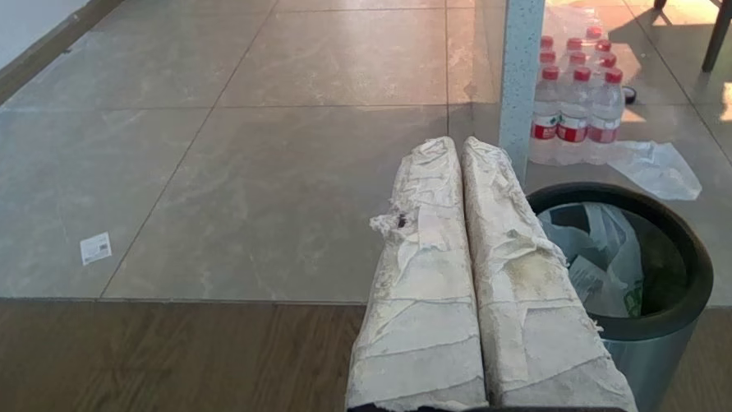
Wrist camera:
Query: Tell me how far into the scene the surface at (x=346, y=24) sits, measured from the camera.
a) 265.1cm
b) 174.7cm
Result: b) 174.7cm
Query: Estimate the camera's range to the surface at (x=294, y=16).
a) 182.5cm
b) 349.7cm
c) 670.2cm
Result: a) 182.5cm
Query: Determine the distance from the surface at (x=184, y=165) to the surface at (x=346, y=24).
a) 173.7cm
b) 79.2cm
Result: b) 79.2cm
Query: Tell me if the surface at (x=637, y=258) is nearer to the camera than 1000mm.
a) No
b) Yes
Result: b) Yes
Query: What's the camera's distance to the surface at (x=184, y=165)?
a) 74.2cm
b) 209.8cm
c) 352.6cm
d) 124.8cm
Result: d) 124.8cm
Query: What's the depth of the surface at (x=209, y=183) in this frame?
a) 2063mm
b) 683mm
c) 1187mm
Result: c) 1187mm
